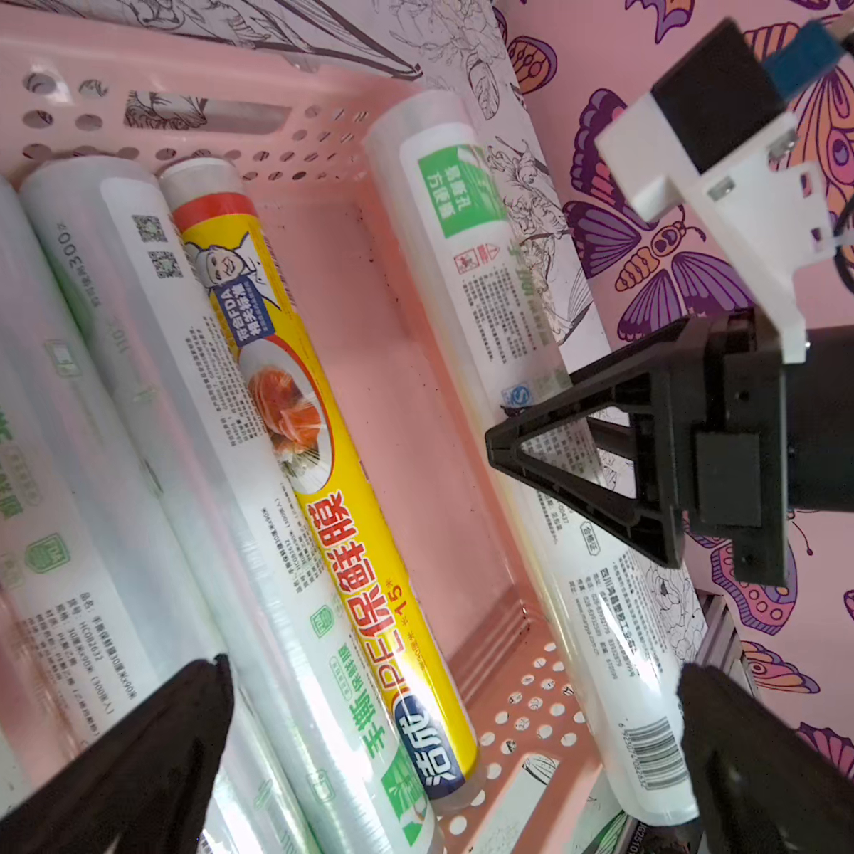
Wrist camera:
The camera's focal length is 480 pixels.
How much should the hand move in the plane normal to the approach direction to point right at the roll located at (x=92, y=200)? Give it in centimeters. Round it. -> Left 13 centimeters and up 8 centimeters.
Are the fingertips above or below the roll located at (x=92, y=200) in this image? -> Below.
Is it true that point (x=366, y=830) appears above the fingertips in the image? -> No.
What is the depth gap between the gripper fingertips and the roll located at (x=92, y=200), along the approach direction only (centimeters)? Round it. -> 12 centimeters.
